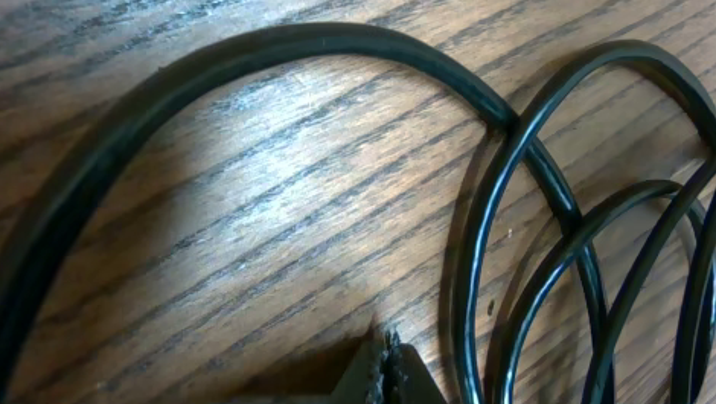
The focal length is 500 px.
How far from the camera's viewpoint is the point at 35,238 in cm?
6.9

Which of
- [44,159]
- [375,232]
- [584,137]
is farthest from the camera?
[584,137]

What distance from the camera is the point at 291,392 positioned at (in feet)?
0.301

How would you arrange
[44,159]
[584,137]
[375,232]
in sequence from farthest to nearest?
[584,137], [375,232], [44,159]

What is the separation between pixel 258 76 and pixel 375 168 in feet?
0.087

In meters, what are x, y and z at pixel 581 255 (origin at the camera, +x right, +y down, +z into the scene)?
(0.055, 0.013, 0.118)

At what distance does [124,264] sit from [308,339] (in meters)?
0.034

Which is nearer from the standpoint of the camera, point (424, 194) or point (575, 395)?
point (424, 194)

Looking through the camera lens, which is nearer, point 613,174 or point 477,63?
point 477,63

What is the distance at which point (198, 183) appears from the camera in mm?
78

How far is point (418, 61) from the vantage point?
0.295ft

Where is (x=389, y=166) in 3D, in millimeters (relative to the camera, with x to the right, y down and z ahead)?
(6, -7, 93)

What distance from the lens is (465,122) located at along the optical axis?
9.9 cm

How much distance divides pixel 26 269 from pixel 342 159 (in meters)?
0.049

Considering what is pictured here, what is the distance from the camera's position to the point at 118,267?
2.96 inches

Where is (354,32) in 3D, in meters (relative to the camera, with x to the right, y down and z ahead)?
(-0.001, -0.029, 0.084)

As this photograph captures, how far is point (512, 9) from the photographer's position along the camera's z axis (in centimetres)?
9.9

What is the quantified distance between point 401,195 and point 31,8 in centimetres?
6.3

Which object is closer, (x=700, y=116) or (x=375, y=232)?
(x=375, y=232)

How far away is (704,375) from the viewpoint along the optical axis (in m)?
0.163

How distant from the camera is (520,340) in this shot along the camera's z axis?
0.112 metres

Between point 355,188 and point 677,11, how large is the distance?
103 millimetres

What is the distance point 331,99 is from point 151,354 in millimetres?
50
